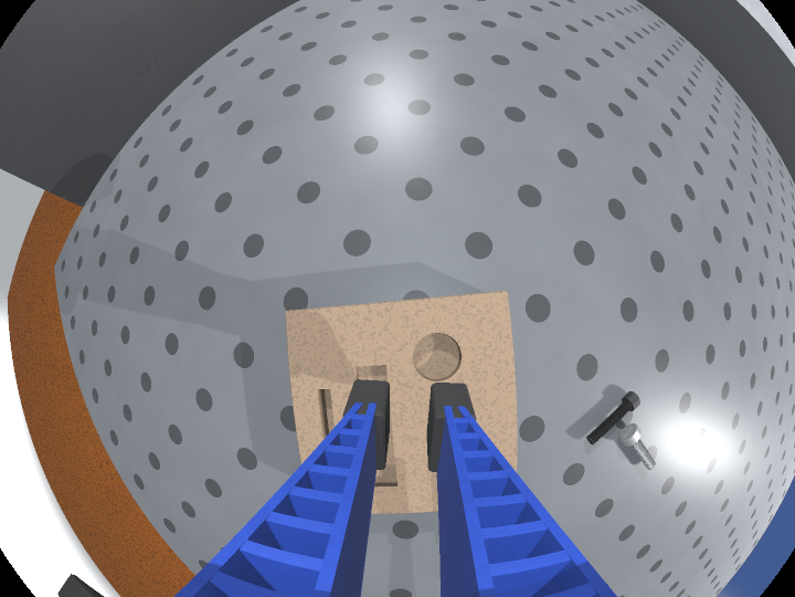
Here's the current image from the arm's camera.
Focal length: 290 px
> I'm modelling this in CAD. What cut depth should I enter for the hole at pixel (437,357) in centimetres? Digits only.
0.5
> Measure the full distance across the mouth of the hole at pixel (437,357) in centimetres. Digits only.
1.8
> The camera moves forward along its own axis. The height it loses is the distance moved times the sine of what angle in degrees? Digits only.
81
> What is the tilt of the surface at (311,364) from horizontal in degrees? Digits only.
0
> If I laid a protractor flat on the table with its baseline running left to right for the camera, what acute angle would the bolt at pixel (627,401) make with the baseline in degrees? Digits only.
33
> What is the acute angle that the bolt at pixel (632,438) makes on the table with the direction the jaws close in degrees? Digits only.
45
